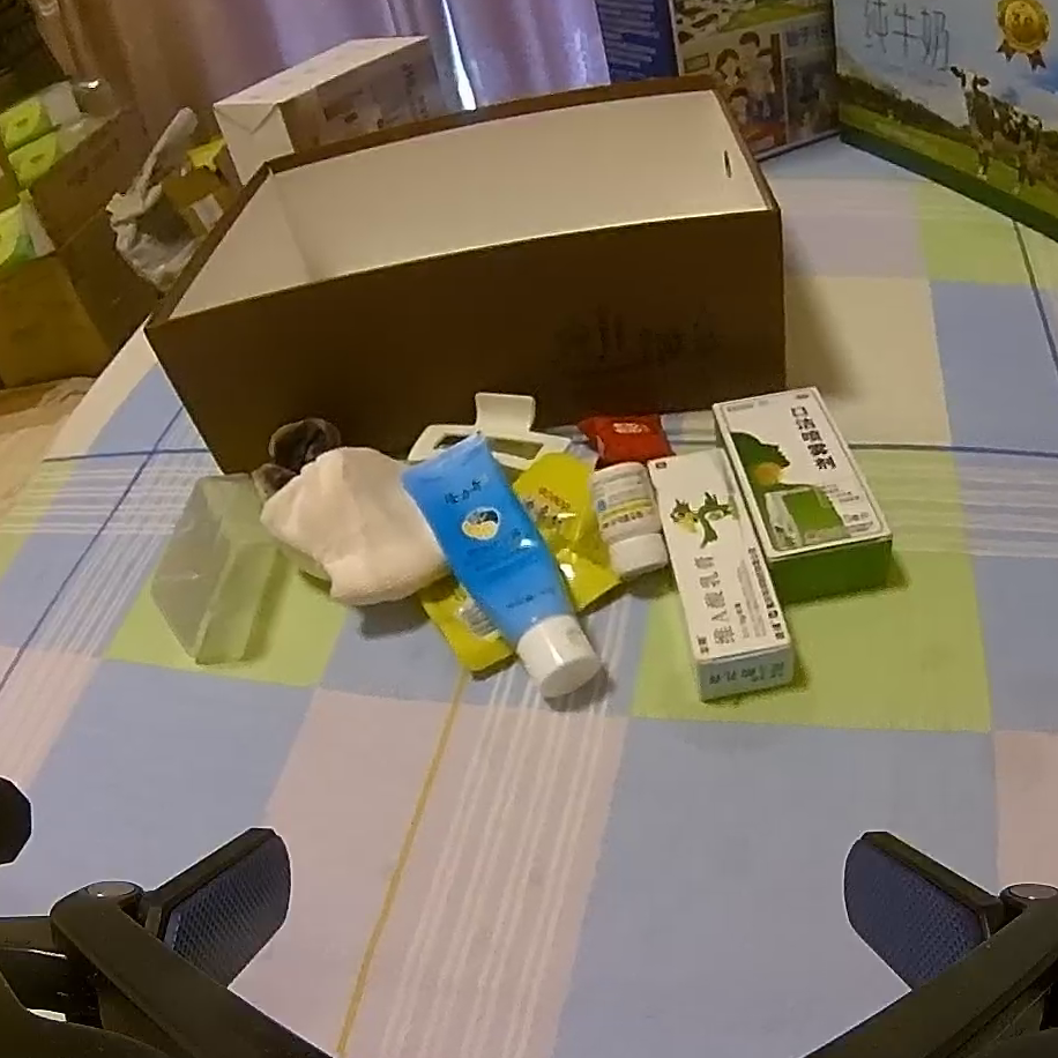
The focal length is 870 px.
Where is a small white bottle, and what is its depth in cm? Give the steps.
Location: (627, 515)
Edge pixels: (616, 465), (640, 576)
Span in the image = sqrt((640 - 616)**2 + (576 - 465)**2) = 114 px
Physical span ~ 5.2 cm
Depth = focal length * physical span / span in the image = 870 * 5.2 / 114 = 39.7 cm
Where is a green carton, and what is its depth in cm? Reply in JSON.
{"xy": [801, 492], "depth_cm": 38.1}
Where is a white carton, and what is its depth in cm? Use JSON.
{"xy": [725, 585], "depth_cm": 36.0}
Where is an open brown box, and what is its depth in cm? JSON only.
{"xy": [477, 319], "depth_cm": 42.4}
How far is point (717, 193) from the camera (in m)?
0.596
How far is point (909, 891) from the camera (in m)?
0.105
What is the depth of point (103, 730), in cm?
40.4
